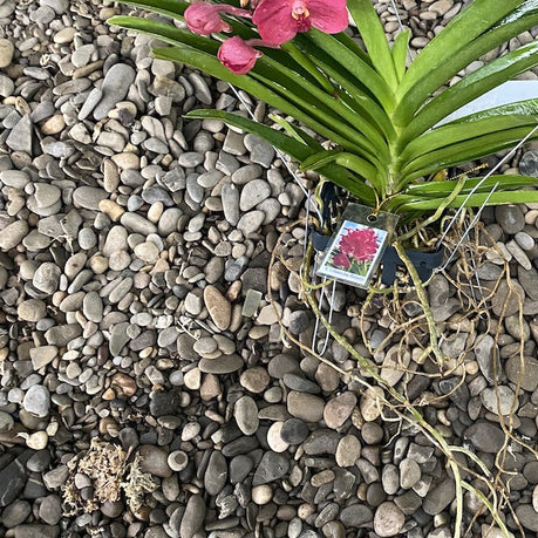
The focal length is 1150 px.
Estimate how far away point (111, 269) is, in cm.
102.3
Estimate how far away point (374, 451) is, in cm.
94.1
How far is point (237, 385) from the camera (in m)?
0.971
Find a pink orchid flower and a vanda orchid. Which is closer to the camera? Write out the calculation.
Pink orchid flower: at (299, 7), depth ≈ 75.1 cm
Vanda orchid: at (378, 77), depth ≈ 88.1 cm
Comparison: 75.1 < 88.1
Closer to the camera: pink orchid flower
